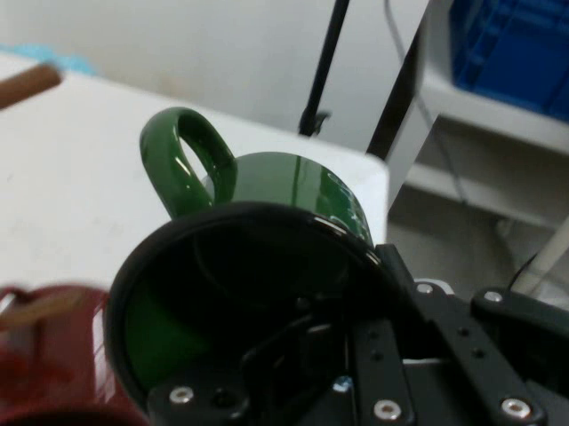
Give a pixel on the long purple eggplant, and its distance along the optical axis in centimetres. I don't see the long purple eggplant anywhere in the frame.
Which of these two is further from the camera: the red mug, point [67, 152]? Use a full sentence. Of the two, the red mug and point [67, 152], the farther is point [67, 152].
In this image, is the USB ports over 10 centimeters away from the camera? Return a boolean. I can't see the USB ports here.
